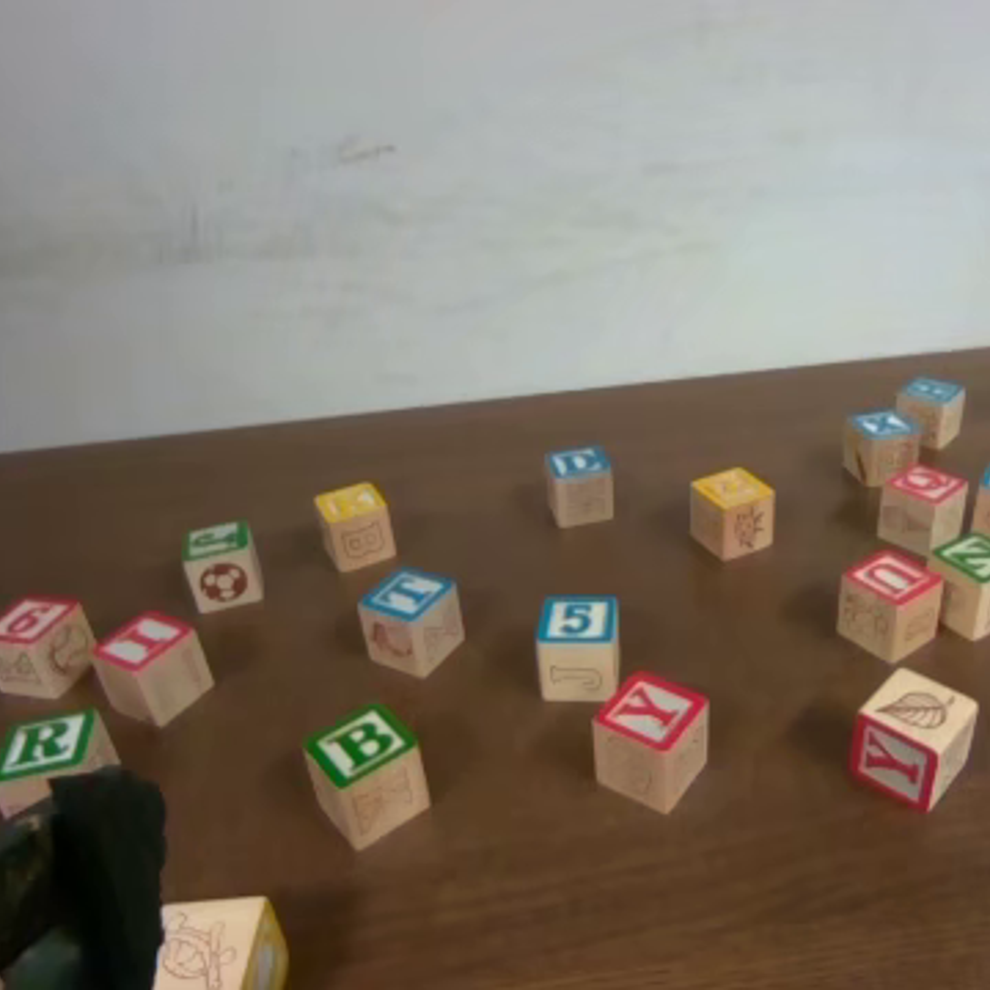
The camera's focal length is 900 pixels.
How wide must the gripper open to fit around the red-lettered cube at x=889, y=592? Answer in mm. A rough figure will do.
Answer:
45 mm
